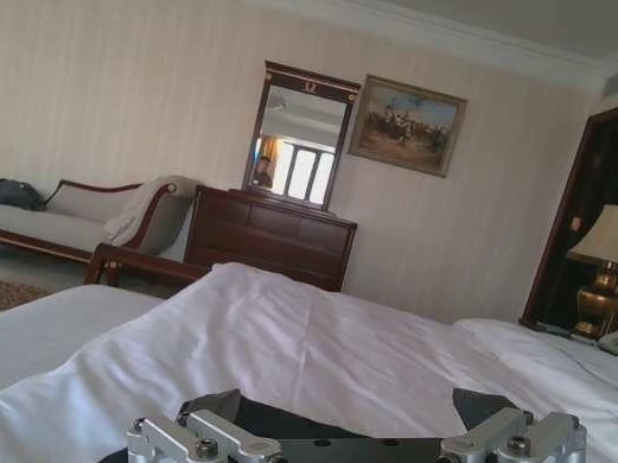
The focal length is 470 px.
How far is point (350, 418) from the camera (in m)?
0.778
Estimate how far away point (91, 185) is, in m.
3.653
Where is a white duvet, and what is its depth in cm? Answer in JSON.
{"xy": [369, 368], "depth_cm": 103.3}
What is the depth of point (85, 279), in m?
1.794
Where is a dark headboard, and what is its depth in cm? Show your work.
Pixel: (276, 236)
Opposite edges: (193, 223), (349, 252)
Apparent span = √((349 − 193)² + (252 − 223)²) = 159 px
Physical span ≈ 111.9 cm
Depth = focal length × physical span / apparent span = 470 × 111.9 / 159 = 330.8 cm
